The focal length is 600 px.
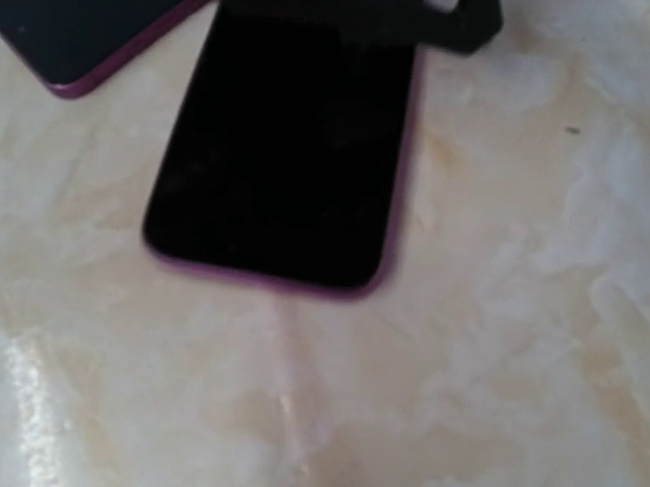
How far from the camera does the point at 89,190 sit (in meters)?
0.192

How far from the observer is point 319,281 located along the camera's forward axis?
0.557 feet

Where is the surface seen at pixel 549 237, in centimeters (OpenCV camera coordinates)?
(6.6, -0.2, 17.1)

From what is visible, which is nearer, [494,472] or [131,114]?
[494,472]

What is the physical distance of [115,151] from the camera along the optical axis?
0.197 m

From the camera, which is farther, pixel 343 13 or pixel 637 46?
pixel 637 46

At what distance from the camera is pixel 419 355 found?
0.161 meters

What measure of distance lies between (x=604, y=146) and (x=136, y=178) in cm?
15.2

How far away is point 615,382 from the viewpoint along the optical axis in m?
0.152

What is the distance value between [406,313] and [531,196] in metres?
0.053

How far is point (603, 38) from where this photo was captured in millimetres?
199

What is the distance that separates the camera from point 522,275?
167mm

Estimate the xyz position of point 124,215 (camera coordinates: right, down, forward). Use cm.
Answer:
(-6.4, -0.9, 18.7)

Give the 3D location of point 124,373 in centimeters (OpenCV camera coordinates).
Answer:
(-5.7, 3.7, 16.6)

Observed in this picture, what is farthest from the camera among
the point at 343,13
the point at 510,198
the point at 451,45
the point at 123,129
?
the point at 123,129

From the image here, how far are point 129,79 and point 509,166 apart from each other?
5.35 inches

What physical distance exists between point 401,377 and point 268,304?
43mm

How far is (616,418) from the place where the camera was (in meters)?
0.148

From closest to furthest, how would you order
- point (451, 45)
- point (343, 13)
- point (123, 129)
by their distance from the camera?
point (343, 13) < point (451, 45) < point (123, 129)

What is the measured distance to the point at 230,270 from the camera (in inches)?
6.85

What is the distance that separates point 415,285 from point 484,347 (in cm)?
2.6

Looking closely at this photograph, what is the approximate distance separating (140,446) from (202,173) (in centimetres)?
8.4

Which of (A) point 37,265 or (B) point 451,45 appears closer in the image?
(B) point 451,45
